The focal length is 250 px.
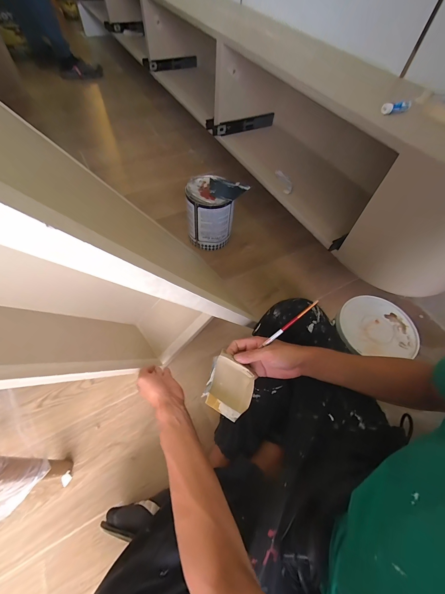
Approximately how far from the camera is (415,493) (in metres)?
0.293

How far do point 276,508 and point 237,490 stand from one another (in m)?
0.073

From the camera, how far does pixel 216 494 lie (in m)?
0.380

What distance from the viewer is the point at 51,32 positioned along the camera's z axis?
4.926 ft

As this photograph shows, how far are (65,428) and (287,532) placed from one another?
53.4 cm

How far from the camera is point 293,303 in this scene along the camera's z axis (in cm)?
54.1

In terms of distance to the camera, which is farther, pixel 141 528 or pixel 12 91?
pixel 12 91

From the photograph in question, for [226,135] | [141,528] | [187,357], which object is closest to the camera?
[141,528]

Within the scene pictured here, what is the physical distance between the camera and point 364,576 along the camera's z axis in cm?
26.5

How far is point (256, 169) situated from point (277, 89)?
0.876 ft

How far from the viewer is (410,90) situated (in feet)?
2.322

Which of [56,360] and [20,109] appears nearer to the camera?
[56,360]

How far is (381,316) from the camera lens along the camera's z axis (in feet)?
1.963

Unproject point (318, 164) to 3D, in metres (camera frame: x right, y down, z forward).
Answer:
(0.368, -0.508, 0.973)

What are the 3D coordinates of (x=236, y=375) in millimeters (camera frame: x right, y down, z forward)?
(25, 141, 454)

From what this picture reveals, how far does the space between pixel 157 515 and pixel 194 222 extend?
745 mm

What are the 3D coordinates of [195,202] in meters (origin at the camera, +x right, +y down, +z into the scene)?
(-0.084, -0.294, 0.788)

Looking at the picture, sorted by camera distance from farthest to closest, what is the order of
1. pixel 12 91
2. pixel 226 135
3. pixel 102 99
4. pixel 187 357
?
pixel 102 99 > pixel 12 91 > pixel 226 135 > pixel 187 357

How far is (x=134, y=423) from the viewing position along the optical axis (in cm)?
62.3

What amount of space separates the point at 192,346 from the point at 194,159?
91.2cm

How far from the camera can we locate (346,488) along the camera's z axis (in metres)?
0.424

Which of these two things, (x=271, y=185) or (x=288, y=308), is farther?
(x=271, y=185)

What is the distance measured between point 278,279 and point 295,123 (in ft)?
2.012
